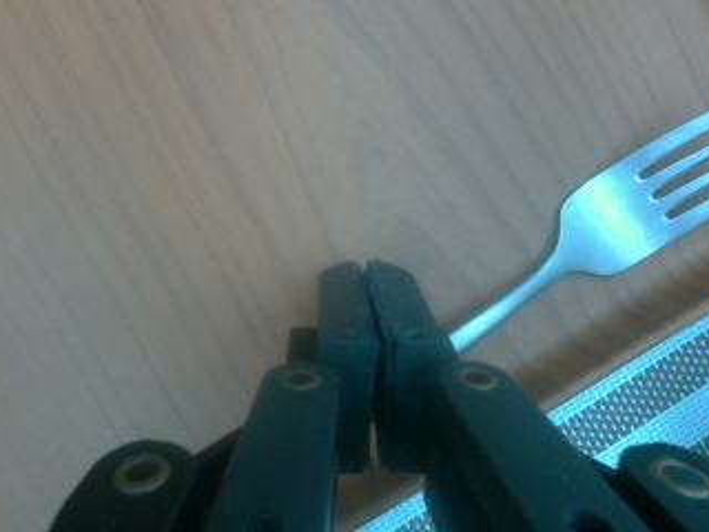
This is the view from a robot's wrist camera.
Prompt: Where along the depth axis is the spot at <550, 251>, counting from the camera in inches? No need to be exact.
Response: 5 inches.

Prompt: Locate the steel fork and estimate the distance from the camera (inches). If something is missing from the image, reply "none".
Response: <614, 209>, 5 inches

